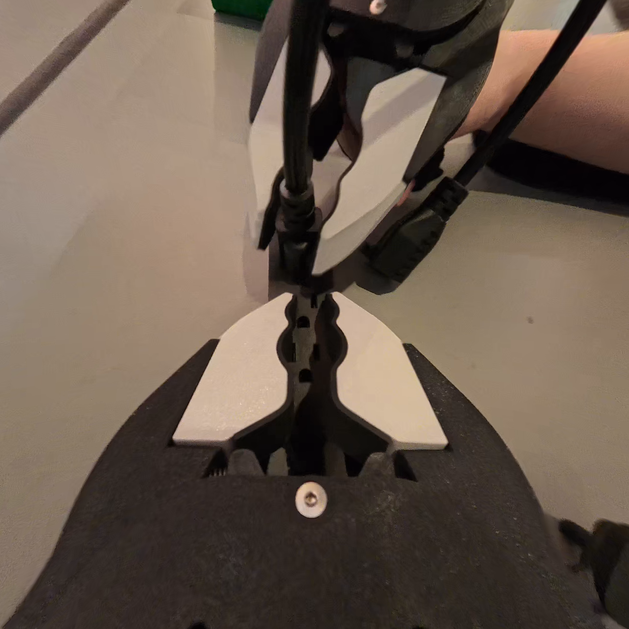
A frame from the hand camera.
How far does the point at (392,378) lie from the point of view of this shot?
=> 8.1 centimeters
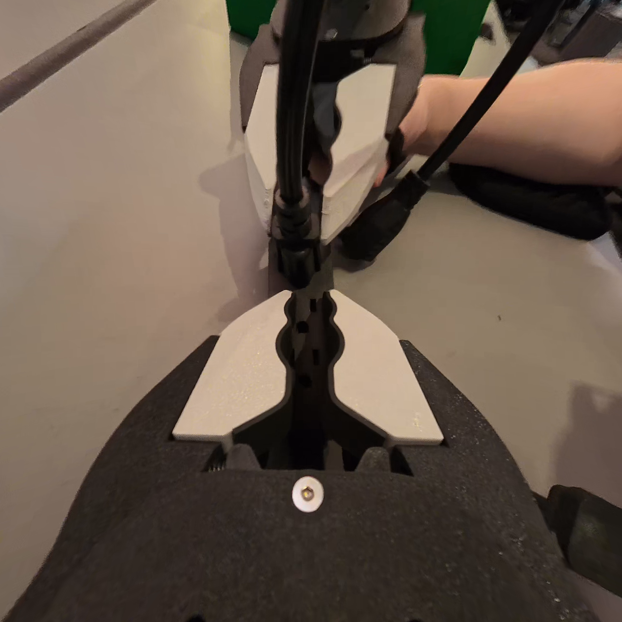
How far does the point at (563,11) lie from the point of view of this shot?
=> 294.4 centimeters
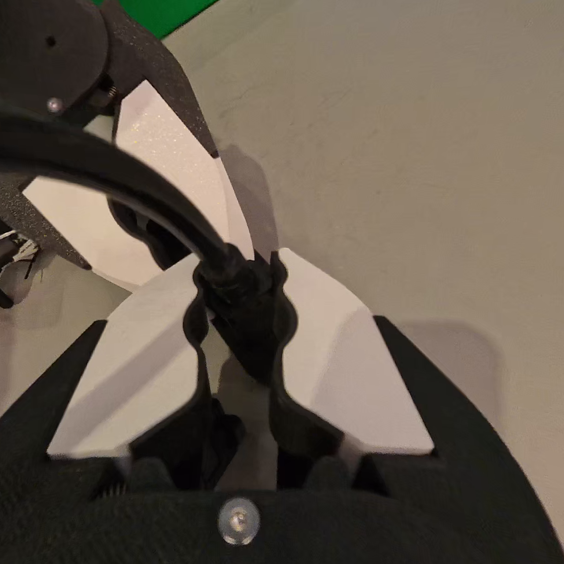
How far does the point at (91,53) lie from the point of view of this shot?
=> 12.4 centimeters
